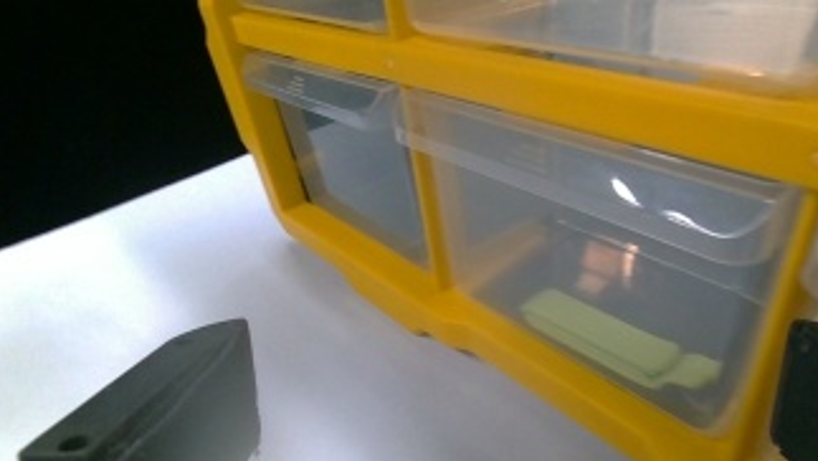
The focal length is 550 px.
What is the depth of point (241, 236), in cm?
32.3
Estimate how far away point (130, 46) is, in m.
0.595
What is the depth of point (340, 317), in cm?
25.4
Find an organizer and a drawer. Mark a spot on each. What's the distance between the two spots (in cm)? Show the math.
Organizer: pixel (631, 148), depth ≈ 11.9 cm
Drawer: pixel (338, 105), depth ≈ 18.9 cm
Gap across the image ≈ 8.7 cm
Depth gap = 18.9 - 11.9 = 7.0 cm
Straight-line distance = √(gap across the image² + depth gap²) = √(8.7² + 7.0²) = 11.2 cm
